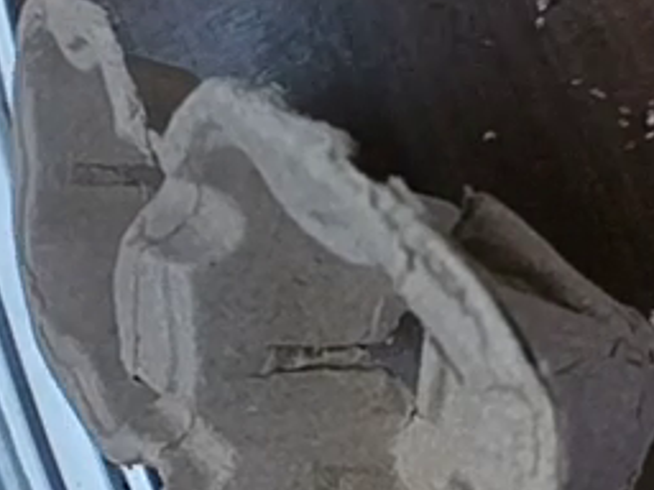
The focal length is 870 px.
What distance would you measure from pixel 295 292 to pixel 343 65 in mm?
146

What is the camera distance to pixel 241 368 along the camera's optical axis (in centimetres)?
15.0

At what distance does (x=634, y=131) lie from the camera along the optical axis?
245mm

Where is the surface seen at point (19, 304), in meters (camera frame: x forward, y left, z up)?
(0.322, 0.119, -0.023)

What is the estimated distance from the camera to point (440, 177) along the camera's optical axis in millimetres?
266

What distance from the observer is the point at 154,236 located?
0.149 m

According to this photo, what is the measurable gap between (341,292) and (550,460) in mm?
82

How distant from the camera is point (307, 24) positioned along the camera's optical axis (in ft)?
0.919

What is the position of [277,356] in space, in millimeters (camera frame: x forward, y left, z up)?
(151, 9, -19)

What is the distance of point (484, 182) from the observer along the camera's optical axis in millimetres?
261

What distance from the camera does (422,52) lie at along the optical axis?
0.267 metres

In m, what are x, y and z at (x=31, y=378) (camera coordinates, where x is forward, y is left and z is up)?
(0.322, 0.115, -0.052)

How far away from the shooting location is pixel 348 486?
15.1 cm

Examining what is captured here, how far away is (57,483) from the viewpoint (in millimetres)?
321
